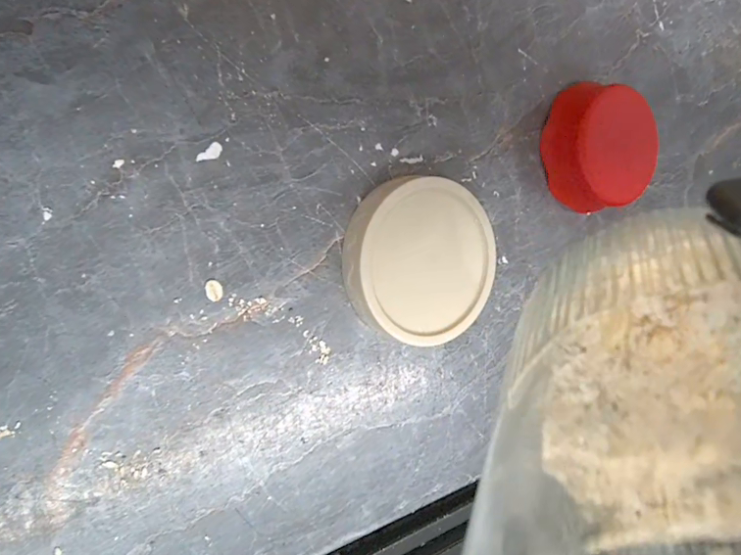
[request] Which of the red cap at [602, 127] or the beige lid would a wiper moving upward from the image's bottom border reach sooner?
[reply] the beige lid
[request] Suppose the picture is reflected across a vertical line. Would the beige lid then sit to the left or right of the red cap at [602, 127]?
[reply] right
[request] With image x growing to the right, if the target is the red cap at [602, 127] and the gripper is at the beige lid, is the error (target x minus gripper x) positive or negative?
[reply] positive
